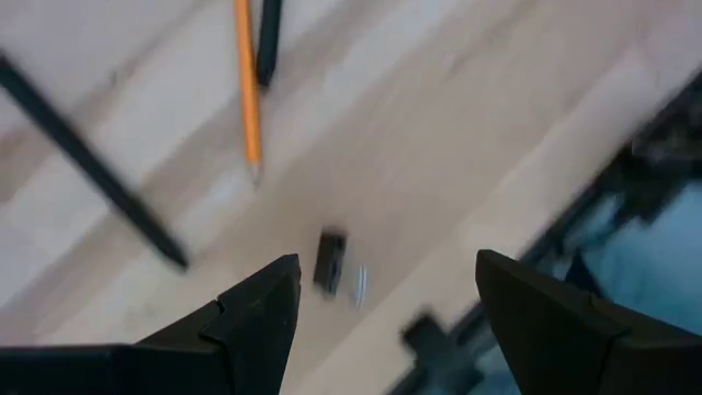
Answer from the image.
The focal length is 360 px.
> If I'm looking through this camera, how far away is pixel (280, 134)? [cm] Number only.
19.6
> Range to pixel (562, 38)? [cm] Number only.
21.8
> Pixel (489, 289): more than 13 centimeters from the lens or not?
No
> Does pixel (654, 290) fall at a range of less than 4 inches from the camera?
No
